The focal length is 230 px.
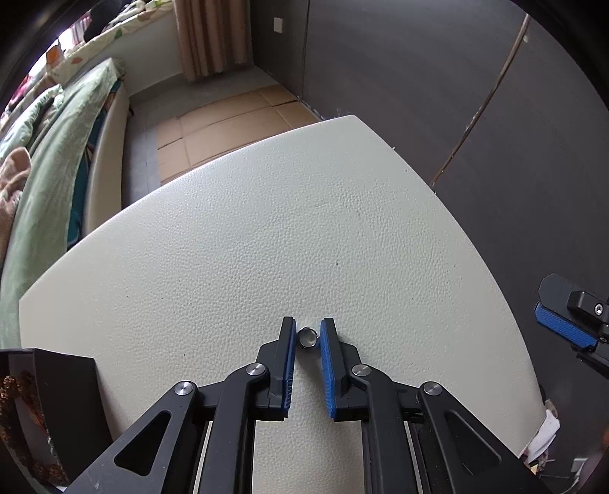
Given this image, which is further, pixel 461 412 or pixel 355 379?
pixel 355 379

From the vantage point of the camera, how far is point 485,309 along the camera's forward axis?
0.129 metres

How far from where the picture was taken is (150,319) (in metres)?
0.120

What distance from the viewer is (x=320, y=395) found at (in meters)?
0.112

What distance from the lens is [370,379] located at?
0.240ft

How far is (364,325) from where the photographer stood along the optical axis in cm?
12.6

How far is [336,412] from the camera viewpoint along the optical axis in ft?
0.215

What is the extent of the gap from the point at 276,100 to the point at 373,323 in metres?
1.124

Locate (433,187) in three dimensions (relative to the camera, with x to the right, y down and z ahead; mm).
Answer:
(332, -201, 526)

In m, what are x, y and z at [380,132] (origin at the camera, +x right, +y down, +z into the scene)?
(0.221, -0.396, 0.599)

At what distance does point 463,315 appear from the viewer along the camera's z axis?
0.419 feet

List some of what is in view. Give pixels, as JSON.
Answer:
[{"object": "black jewelry box", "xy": [57, 398]}, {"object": "small silver ring", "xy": [306, 338]}]

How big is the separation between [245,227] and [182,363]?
93mm

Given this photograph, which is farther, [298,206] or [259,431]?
[298,206]

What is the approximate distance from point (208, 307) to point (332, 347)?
0.075m

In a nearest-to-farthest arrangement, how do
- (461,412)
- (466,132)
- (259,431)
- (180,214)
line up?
(461,412)
(259,431)
(180,214)
(466,132)

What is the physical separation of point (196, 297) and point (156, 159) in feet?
3.079

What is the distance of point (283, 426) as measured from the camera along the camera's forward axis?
0.104 m
